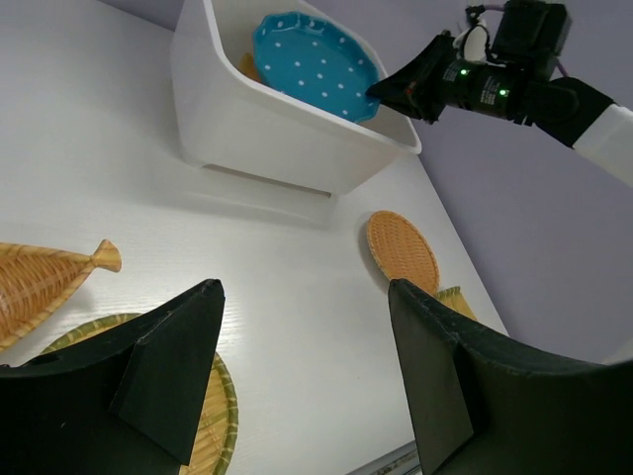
Taken left-right from the claw, the white plastic bin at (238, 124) is located 85 millimetres to the left.
Taken left-right from the claw, the fish-shaped woven plate at (41, 277) is located 220 millimetres to the left.
In the pointing direction, the distance still to close between the jaws and the fish-shaped woven plate at (41, 277) is 94 millimetres.
